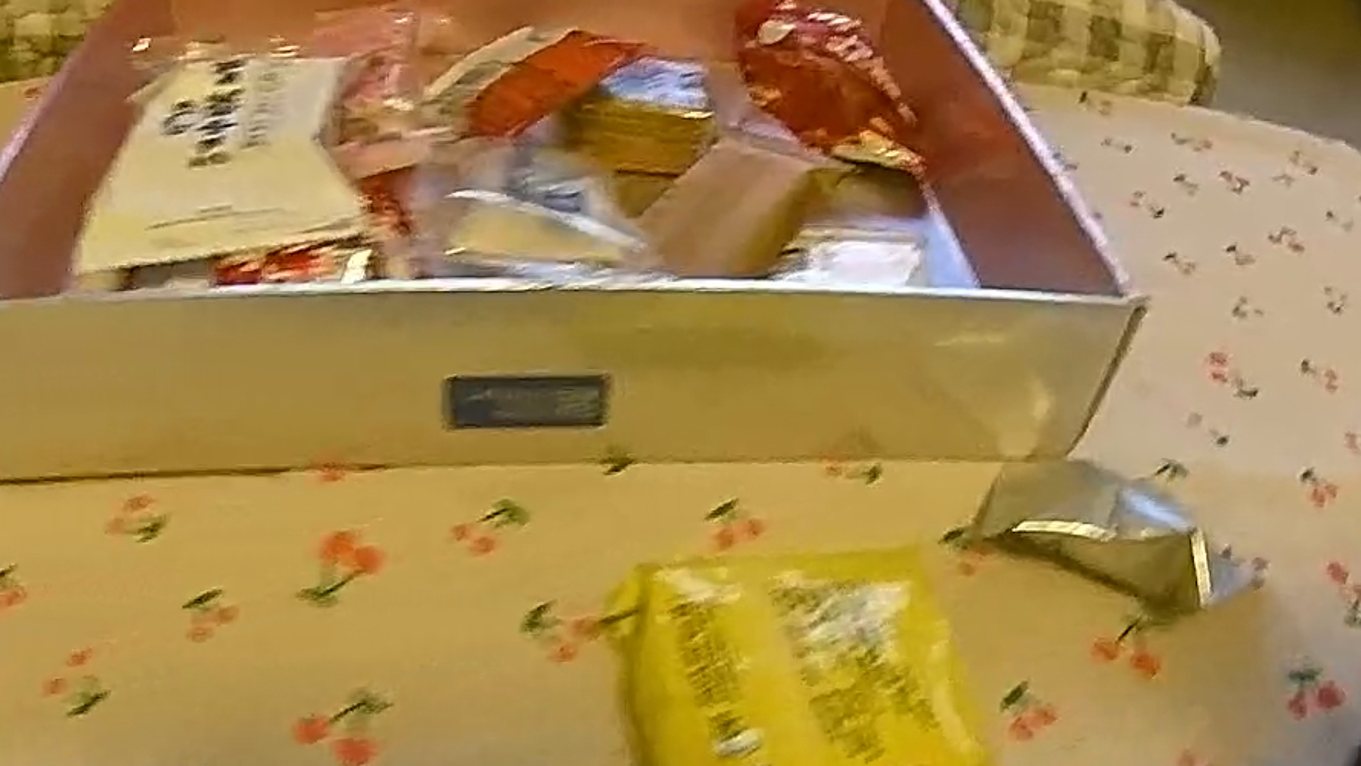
Q1. Sliding the camera sideways to centre the small silver packet at (1099, 529), which way should it move, right or left?
A1. right

Q2. Scanning sideways across the image, starting from which edge, right or left, would the small silver packet at (1099, 529) turn up later?
A2. left

